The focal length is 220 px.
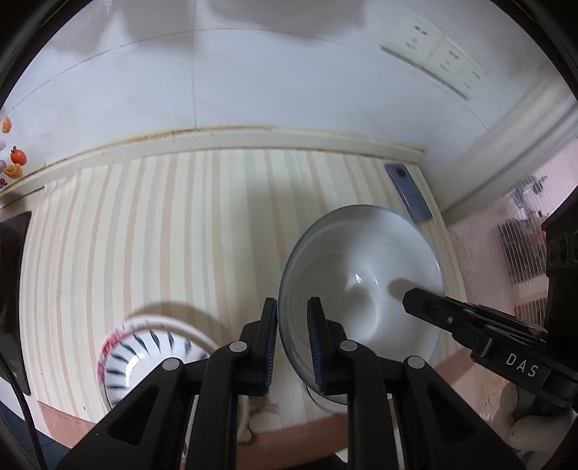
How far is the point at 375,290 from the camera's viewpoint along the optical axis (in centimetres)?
16.2

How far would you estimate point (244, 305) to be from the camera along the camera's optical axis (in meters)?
0.291

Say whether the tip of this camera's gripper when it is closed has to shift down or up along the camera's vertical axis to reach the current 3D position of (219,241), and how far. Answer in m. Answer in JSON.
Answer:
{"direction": "up", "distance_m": 0.041}

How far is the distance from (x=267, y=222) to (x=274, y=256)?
2.23 inches

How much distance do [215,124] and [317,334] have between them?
389mm

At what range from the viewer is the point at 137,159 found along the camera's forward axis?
0.323m

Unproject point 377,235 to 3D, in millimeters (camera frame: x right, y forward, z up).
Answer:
(64, 158, 8)

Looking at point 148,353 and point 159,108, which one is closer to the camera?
point 148,353

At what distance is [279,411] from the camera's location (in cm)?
24.6

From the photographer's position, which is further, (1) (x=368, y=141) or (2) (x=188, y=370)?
(1) (x=368, y=141)

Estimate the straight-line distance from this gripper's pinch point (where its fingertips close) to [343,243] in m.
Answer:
0.058

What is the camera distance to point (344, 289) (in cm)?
15.8

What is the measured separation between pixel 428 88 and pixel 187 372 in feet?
1.697

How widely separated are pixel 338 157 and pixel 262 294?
322 mm

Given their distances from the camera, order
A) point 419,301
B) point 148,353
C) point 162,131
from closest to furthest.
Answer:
point 419,301
point 148,353
point 162,131

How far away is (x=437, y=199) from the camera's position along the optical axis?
51.5cm

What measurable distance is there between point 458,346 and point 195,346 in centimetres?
52.3

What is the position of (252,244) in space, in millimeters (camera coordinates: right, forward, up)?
(-58, 325, 2)

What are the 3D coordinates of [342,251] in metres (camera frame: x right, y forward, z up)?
(0.038, 0.160, -0.004)

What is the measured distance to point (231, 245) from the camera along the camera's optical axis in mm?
316

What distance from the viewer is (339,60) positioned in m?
0.248

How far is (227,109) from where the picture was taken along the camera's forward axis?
1.037 feet

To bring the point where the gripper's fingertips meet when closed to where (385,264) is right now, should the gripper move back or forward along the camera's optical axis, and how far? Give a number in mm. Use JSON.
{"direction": "forward", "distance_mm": 30}

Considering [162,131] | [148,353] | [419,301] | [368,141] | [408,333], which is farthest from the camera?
[368,141]

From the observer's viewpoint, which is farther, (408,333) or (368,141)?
(368,141)

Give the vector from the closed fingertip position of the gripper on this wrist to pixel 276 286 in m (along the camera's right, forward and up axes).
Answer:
(-0.021, 0.181, -0.022)

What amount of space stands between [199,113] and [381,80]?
320mm
